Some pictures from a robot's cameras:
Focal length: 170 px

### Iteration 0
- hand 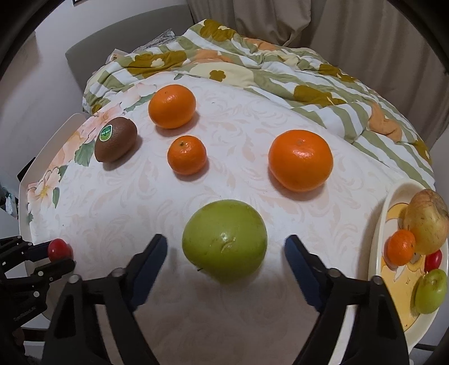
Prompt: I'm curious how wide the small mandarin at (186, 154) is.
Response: 0.036 metres


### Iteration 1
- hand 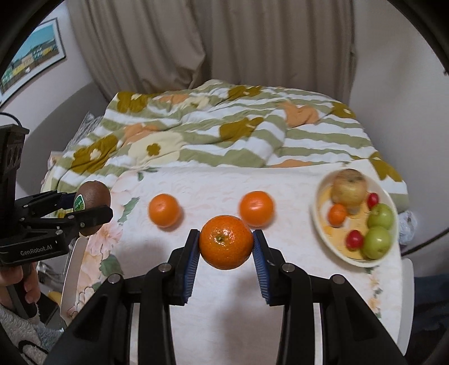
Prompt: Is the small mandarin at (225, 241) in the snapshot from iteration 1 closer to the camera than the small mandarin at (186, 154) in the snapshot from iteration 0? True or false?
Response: true

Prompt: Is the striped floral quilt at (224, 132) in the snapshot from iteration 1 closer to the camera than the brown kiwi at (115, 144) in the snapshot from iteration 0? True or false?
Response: false

